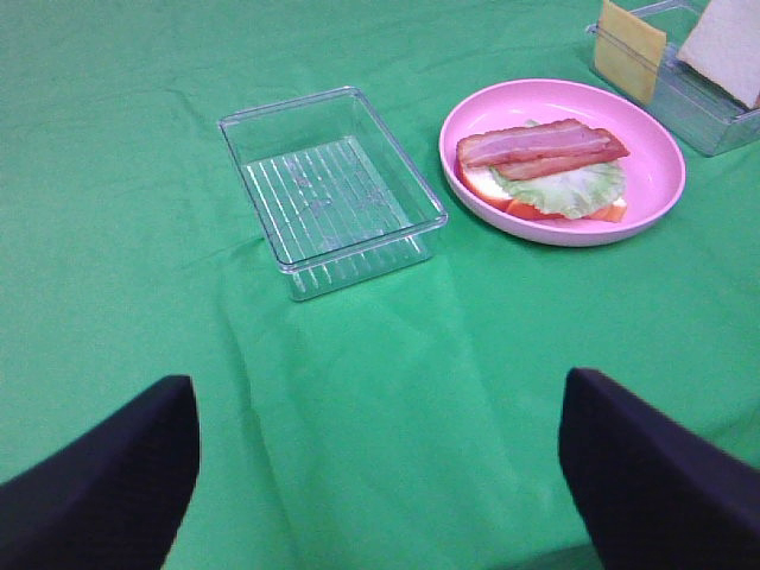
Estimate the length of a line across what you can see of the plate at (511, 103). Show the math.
True size ≈ 20.6 cm
Edge pixels: (440, 139), (683, 187)
Size in the image = √((683 - 440)² + (187 - 139)²) = 248 px
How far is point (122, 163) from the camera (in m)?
0.547
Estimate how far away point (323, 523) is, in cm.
34.1
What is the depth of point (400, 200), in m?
0.511
